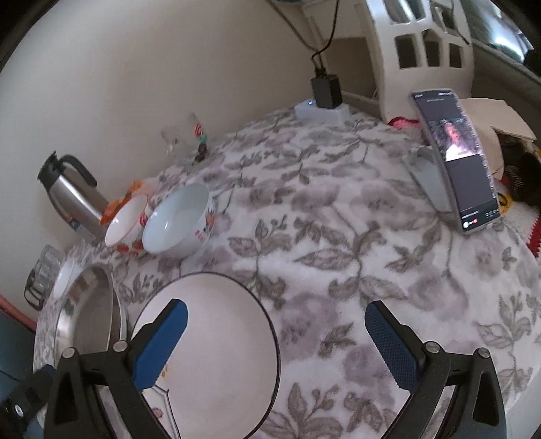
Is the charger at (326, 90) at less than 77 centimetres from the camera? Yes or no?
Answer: yes
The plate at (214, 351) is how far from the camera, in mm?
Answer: Around 176 millimetres.
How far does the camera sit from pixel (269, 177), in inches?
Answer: Its depth is about 12.7 inches.
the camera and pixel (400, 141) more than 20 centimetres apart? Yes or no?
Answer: yes
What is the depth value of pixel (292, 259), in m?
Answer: 0.218 metres.
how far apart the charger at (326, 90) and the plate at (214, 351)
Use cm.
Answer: It comes to 43.2 centimetres.
